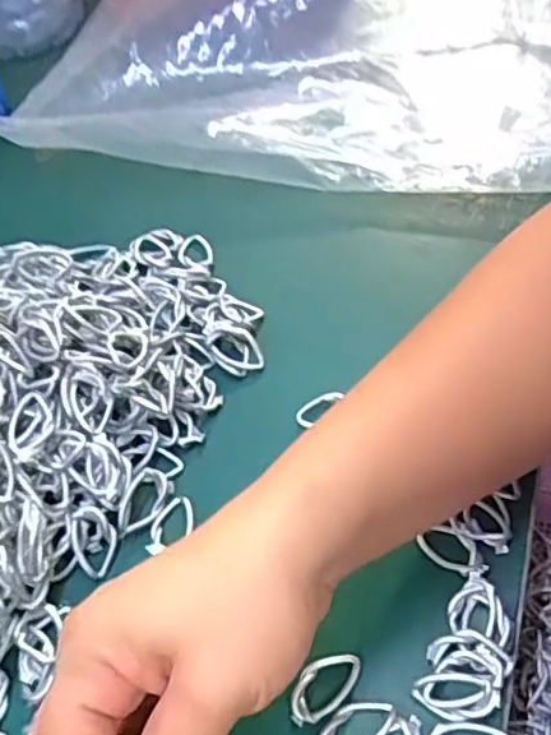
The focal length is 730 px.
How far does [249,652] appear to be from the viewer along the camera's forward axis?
8.11 inches

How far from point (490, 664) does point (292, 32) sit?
441mm

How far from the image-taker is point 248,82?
54.3 centimetres

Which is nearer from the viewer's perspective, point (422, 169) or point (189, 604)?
point (189, 604)

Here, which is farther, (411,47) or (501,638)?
(411,47)

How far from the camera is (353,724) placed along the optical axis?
26.5 centimetres

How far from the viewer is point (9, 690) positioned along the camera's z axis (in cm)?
29.9

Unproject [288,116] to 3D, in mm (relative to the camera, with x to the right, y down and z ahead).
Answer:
(11, -157, 489)

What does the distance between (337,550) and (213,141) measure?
309 mm

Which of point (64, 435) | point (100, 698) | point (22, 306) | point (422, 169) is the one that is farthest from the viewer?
point (422, 169)

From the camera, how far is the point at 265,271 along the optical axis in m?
0.432

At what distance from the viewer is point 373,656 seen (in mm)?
281

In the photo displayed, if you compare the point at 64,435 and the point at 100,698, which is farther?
the point at 64,435

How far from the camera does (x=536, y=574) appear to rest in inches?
14.70

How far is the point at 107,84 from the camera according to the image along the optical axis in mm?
542

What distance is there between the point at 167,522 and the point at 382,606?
10.6cm

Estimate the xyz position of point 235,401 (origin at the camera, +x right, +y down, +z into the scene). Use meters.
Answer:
(-0.019, 0.019, 0.375)

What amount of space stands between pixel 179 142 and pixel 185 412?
0.196 metres

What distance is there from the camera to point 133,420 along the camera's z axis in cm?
35.8

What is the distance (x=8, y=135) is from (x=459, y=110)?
0.279 m

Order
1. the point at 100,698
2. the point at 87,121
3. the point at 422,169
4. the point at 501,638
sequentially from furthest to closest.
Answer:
the point at 87,121 > the point at 422,169 > the point at 501,638 > the point at 100,698

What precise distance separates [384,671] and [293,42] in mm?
433

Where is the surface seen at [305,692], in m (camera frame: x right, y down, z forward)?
(0.012, 0.128, 0.276)
